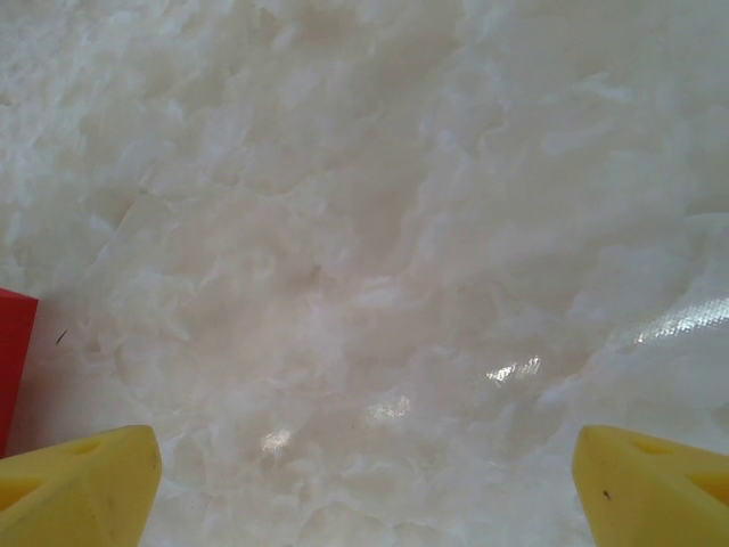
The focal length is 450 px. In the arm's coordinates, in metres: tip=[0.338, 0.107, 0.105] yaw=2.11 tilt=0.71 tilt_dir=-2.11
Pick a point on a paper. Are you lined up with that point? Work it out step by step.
Paper: at (13, 354)
Where the gripper would land if lowered vertically: (458, 400)
Offset right in the picture ≈ -0.276 m
Offset up in the picture ≈ 0.018 m
Picture right, in the arm's axes = (cos(yaw), sin(yaw)) = (cos(2.11), sin(2.11)) = (-0.513, 0.858)
Picture up, in the arm's axes = (-sin(yaw), cos(yaw)) = (-0.858, -0.513)
Move = offset right × picture right + offset up × picture up = -0.276 × (-0.513, 0.858) + 0.018 × (-0.858, -0.513) = (0.126, -0.246) m
Goal = tip + move = (0.338, 0.107) + (0.126, -0.246) = (0.464, -0.139) m
Distance to move = √(0.126² + (-0.246)²) = 0.276 m
Lined up (within 0.02 m)? 0.276 ≥ 0.02, so no
